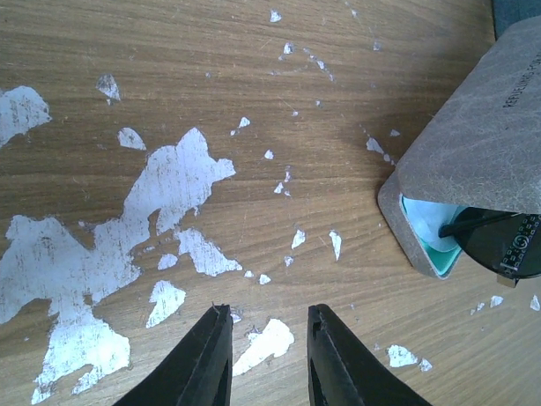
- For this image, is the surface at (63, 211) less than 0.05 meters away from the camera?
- No.
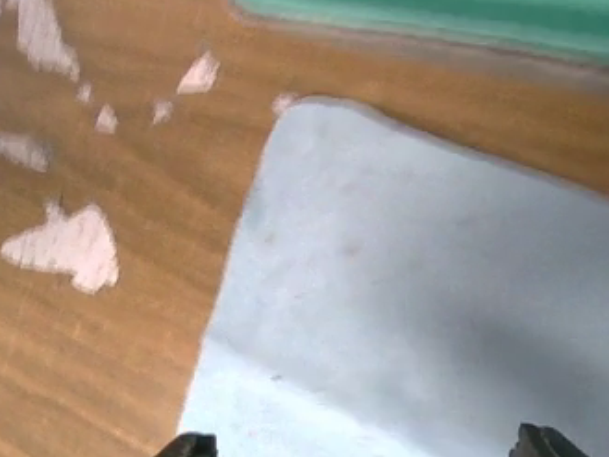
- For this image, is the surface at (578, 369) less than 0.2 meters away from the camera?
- Yes.
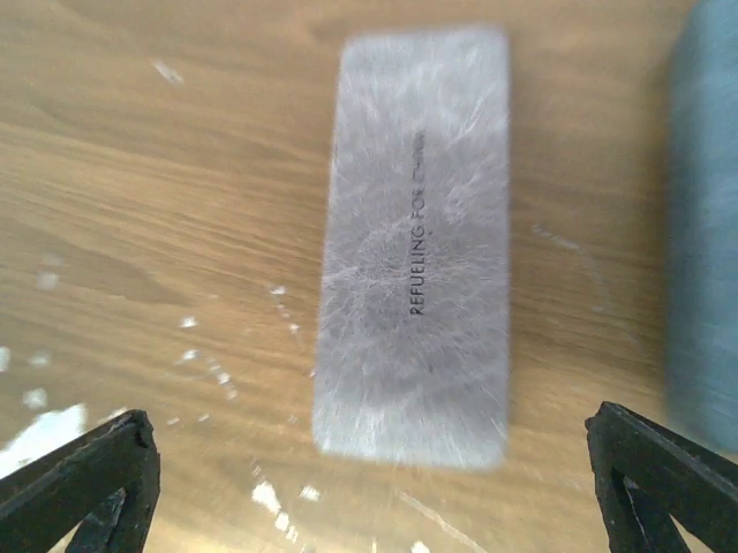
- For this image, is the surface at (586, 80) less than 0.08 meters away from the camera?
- No.
